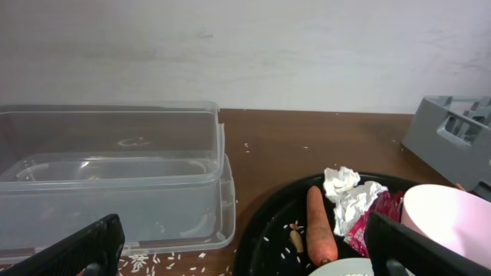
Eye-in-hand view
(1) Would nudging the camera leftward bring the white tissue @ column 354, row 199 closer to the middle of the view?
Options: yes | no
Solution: no
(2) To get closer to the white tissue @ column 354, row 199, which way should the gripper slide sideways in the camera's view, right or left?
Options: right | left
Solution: right
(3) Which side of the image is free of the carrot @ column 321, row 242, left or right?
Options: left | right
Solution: left
